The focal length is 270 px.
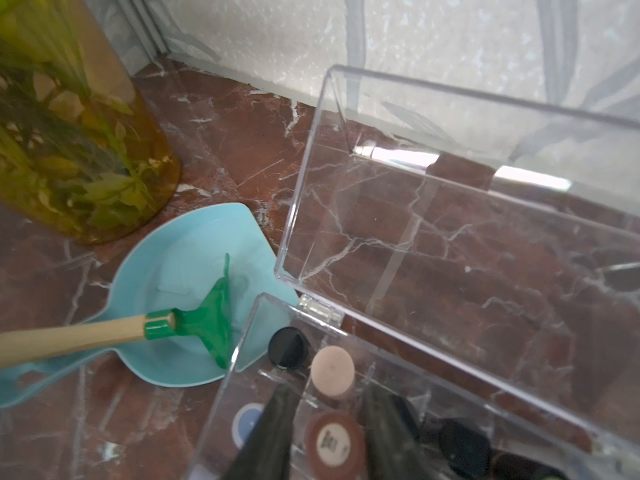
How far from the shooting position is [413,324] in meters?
0.209

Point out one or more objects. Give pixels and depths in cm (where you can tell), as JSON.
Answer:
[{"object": "organizer", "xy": [238, 357]}, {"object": "amber vase", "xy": [56, 125], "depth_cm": 21.9}, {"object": "brown-capped lipstick", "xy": [334, 443]}, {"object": "lipsticks", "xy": [332, 373], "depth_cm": 11.3}]

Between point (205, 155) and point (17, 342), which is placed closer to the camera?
point (17, 342)

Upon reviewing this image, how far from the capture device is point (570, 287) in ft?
0.679

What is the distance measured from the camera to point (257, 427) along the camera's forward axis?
7.2cm

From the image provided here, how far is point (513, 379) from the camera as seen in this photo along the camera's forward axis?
0.602ft

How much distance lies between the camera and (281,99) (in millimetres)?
361

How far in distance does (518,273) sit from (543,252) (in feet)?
0.102

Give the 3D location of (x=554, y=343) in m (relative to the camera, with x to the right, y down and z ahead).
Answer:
(0.169, 0.069, 0.190)

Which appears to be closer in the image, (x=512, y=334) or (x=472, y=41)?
(x=512, y=334)

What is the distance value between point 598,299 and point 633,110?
14.8 cm

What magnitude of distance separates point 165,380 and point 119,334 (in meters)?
0.045

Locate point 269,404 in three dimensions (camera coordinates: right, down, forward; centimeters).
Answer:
(-1.5, 4.6, 8.1)

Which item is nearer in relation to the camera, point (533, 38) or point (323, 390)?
point (323, 390)

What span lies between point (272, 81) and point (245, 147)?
151 millimetres

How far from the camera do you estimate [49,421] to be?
0.206 metres

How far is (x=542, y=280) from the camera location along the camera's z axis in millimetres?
212

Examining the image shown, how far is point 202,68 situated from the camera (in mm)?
425
